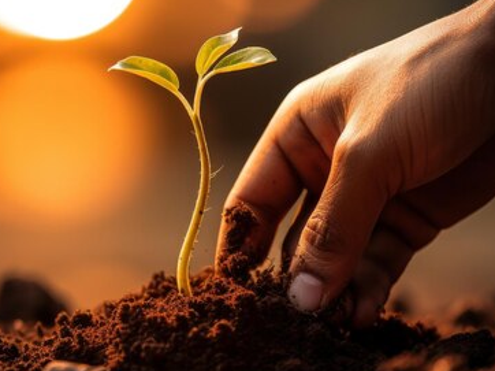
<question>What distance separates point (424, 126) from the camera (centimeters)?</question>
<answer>roughly 45.3 cm</answer>
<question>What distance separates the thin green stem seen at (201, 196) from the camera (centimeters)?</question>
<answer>roughly 44.5 cm</answer>
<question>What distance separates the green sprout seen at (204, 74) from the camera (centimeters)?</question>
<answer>roughly 45.1 cm</answer>
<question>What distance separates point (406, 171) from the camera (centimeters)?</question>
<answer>roughly 46.2 cm</answer>
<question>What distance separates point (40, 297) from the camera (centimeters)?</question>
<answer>roughly 56.0 cm</answer>
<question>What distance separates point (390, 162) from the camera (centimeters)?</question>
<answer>roughly 45.2 cm</answer>
